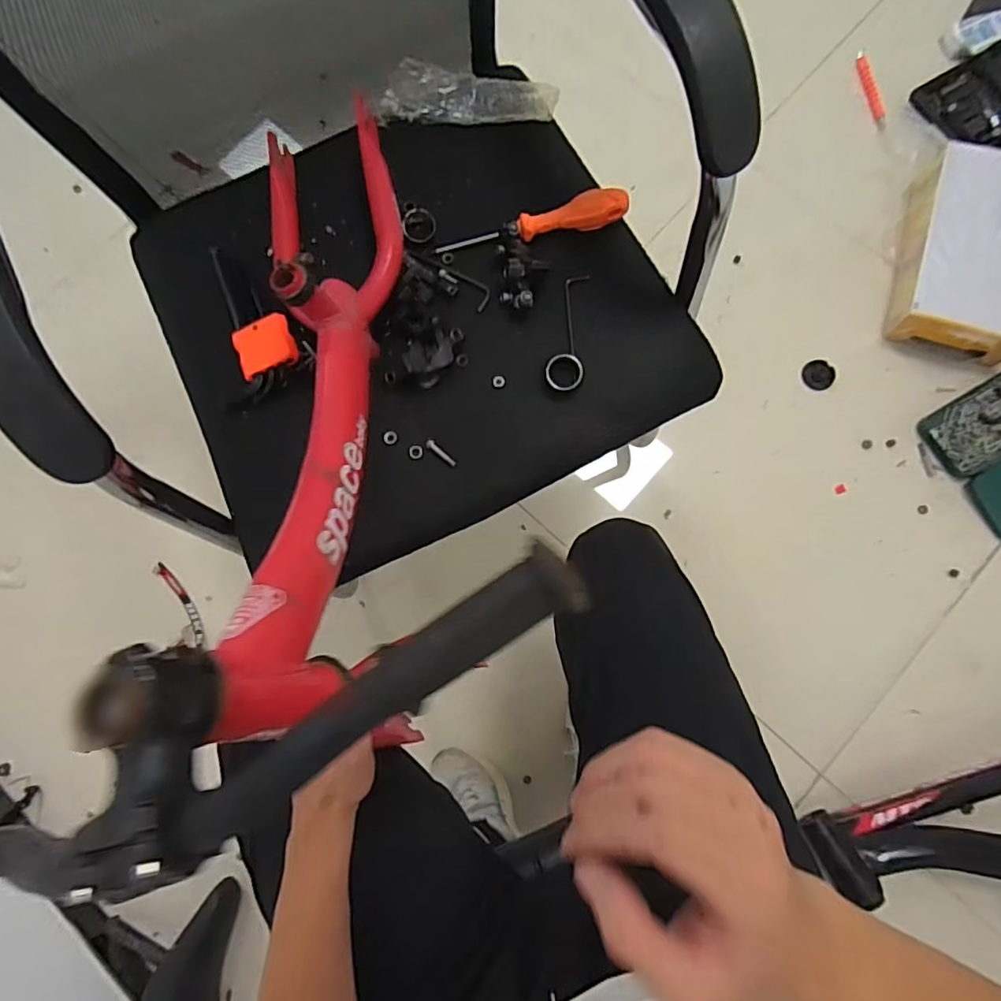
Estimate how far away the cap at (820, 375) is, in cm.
97.7
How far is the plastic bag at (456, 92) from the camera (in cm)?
56.1
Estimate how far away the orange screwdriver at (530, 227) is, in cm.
53.1
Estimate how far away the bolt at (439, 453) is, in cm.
50.3
